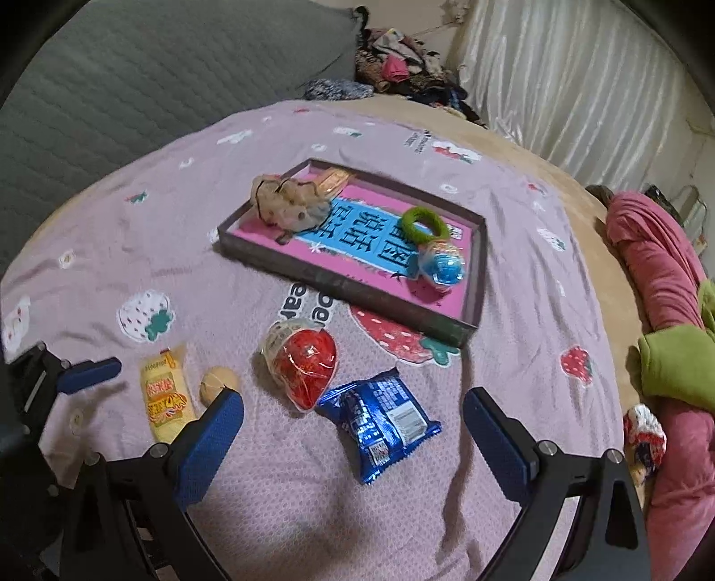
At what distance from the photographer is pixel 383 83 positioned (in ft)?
3.934

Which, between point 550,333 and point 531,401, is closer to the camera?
point 531,401

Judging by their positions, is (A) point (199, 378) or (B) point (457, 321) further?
(B) point (457, 321)

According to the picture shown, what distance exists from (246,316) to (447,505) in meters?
0.239

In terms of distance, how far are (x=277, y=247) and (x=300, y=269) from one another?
6.1cm

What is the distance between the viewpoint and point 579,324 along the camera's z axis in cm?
30.6

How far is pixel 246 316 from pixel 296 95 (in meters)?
1.143

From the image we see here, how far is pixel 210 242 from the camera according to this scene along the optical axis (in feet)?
0.985

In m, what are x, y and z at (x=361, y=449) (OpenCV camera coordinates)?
(0.004, 0.090, 0.165)

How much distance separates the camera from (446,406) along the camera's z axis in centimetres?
21.6

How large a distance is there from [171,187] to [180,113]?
1.360ft

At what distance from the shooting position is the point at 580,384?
0.790 feet

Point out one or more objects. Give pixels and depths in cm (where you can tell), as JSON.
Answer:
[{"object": "grey quilted headboard", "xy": [111, 80]}, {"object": "pink rolled blanket", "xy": [661, 267]}, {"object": "small orange packet", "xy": [333, 180], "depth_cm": 36.8}]

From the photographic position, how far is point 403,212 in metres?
0.388

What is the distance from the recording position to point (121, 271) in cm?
24.0

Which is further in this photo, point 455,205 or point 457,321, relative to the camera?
point 455,205

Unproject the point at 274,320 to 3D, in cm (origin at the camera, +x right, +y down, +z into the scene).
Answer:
(-7.6, 0.7, 25.1)

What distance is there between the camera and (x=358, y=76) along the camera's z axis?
47.67 inches
